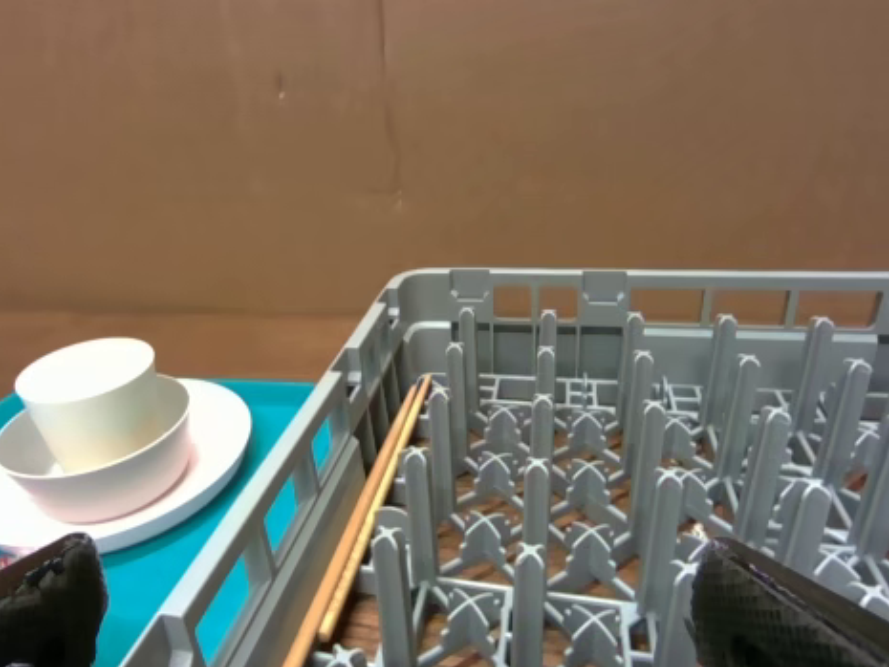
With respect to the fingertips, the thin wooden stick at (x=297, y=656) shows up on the left side of the frame.
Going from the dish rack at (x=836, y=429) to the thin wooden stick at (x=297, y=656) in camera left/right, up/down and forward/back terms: 10.8 in left, 3.4 in down and 2.7 in back.
